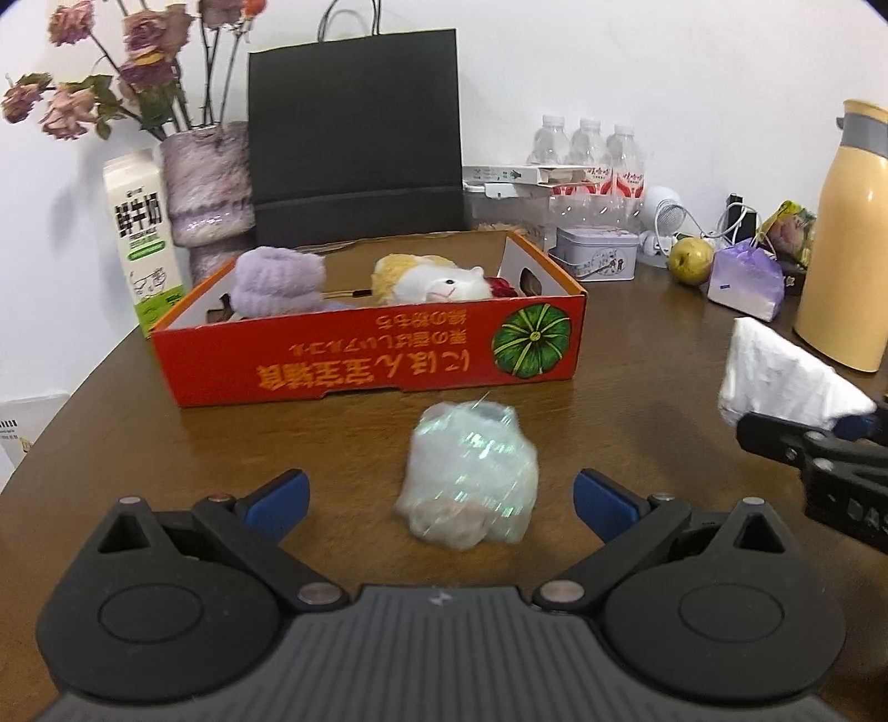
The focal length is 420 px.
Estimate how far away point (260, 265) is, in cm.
29.6
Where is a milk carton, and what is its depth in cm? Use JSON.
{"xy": [141, 234], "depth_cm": 37.6}
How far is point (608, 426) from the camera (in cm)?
26.0
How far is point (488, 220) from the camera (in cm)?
50.0
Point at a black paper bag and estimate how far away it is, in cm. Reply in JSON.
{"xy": [355, 139], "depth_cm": 41.7}
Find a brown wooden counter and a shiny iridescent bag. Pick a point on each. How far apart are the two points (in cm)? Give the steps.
Brown wooden counter: at (139, 445), depth ~ 25.2 cm
Shiny iridescent bag: at (472, 472), depth ~ 16.5 cm
Offset across the image ~ 24.5 cm
Depth offset = 25.2 - 16.5 = 8.7 cm
Total distance = sqrt(offset across the image**2 + depth offset**2) = sqrt(24.5**2 + 8.7**2) = 26.0 cm
